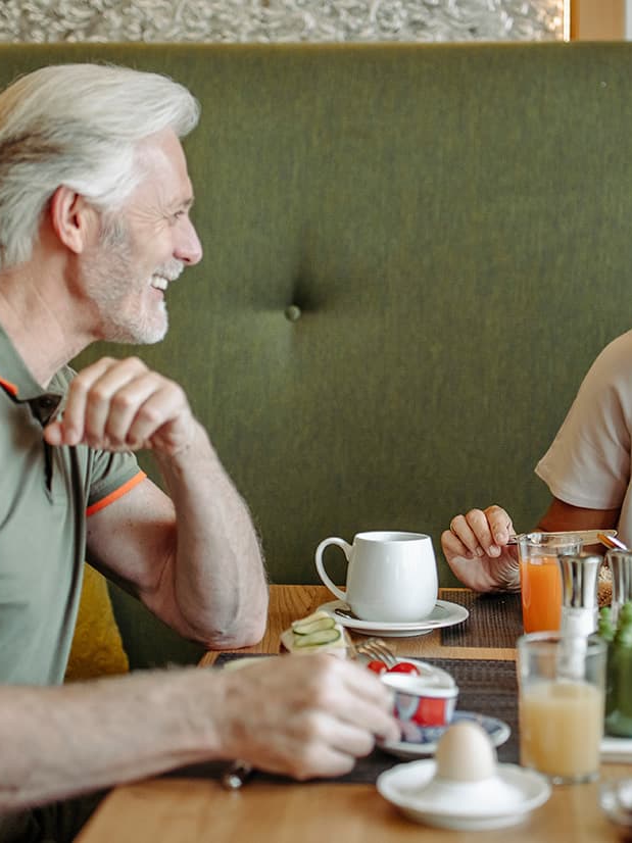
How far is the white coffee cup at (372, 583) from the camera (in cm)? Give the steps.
Edges: (316, 570), (438, 570)
Physical size ≈ 13.0 cm
Apparent size = 438 - 316 = 122 px
Focal length ≈ 1490 px
Distance = focal length × physical size / apparent size = 1490 × 13.0 / 122 = 158.8 cm
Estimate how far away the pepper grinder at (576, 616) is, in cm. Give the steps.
Edges: (581, 552), (576, 680)
Physical size ≈ 11.4 cm
Apparent size = √((581 - 576)² + (680 - 552)²) = 128 px
Distance = focal length × physical size / apparent size = 1490 × 11.4 / 128 = 132.7 cm
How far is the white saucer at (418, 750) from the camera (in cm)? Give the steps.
Edges: (379, 746), (510, 727)
Physical size ≈ 10.4 cm
Apparent size = √((510 - 379)² + (746 - 727)²) = 132 px
Distance = focal length × physical size / apparent size = 1490 × 10.4 / 132 = 117.4 cm
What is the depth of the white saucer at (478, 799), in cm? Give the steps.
Edges: (376, 785), (550, 796)
Physical size ≈ 11.9 cm
Apparent size = √((550 - 376)² + (796 - 785)²) = 174 px
Distance = focal length × physical size / apparent size = 1490 × 11.9 / 174 = 101.9 cm
